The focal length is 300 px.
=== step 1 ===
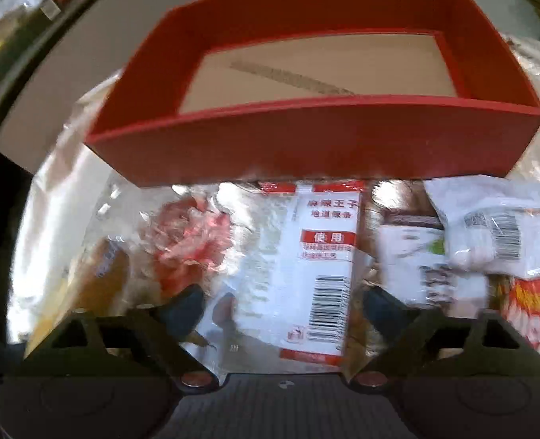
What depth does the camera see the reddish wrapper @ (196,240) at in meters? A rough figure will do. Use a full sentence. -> The reddish wrapper @ (196,240) sits 0.19 m from the camera.
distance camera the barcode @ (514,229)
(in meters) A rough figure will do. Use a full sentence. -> The distance from the camera to the barcode @ (514,229) comes out to 0.11 m.
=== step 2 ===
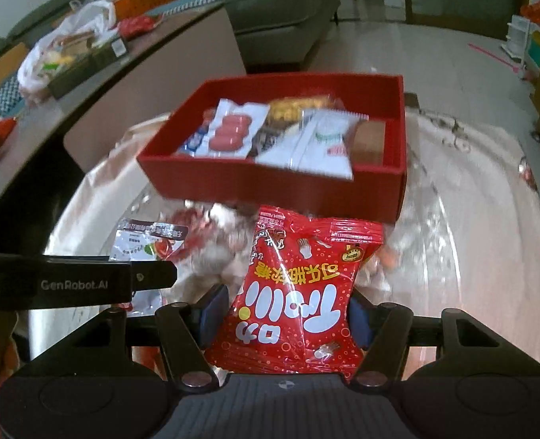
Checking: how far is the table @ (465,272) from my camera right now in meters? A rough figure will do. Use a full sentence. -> From the viewpoint of this photo, the table @ (465,272) is 0.21 m away.
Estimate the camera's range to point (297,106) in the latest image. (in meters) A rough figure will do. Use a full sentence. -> The distance from the camera to point (297,106) in the latest image is 0.32 m.
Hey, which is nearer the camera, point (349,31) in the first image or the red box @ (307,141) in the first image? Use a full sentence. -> Of point (349,31) in the first image and the red box @ (307,141) in the first image, the one in front from the camera's view is the red box @ (307,141) in the first image.
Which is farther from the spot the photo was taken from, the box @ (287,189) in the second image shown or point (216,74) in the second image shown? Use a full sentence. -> Of the box @ (287,189) in the second image shown and point (216,74) in the second image shown, the camera is farther from point (216,74) in the second image shown.
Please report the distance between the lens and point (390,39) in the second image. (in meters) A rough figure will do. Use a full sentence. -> Point (390,39) in the second image lies at roughly 1.17 m from the camera.
